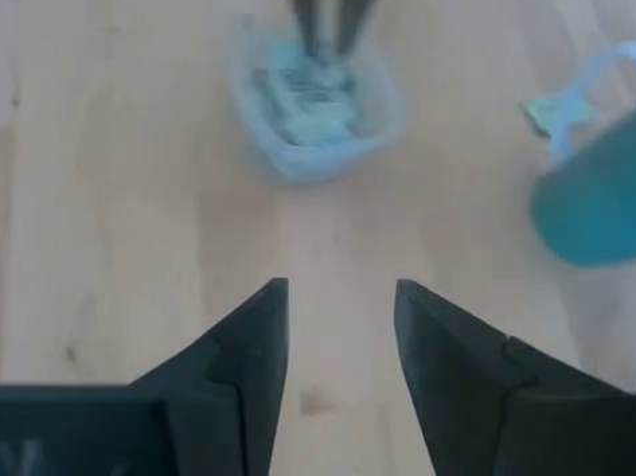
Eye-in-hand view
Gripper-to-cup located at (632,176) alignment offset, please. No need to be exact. 170 mm right; 3 mm up
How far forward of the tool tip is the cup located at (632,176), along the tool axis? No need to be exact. 133 mm
